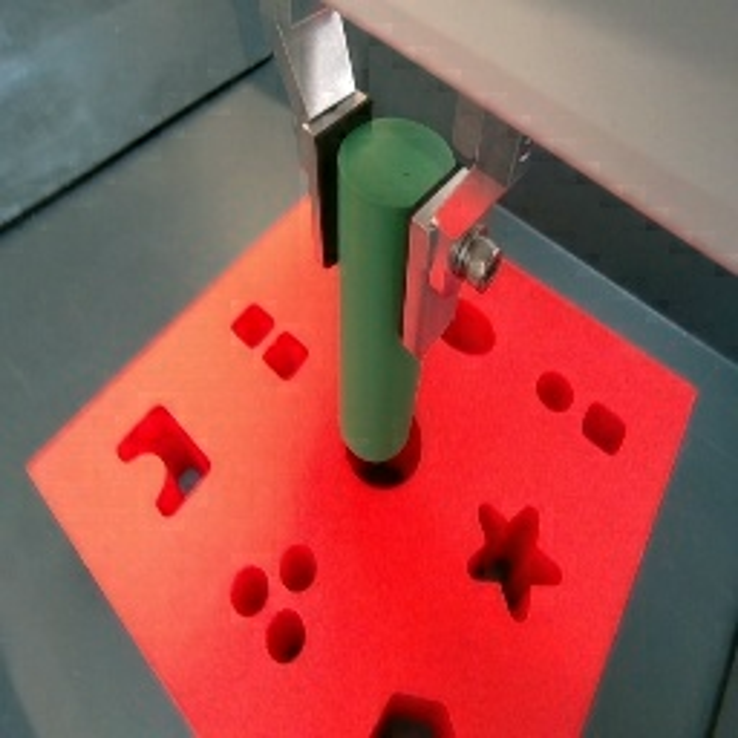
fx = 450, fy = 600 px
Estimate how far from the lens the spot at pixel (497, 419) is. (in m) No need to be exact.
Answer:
approximately 0.21 meters
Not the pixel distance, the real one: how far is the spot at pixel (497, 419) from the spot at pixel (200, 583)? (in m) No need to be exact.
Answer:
approximately 0.14 meters
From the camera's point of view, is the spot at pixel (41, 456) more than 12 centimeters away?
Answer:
yes
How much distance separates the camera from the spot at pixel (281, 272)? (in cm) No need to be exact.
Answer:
approximately 26 centimeters
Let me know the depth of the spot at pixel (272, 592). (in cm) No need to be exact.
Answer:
approximately 18 centimeters
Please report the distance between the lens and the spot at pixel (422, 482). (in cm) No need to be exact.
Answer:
approximately 20 centimeters
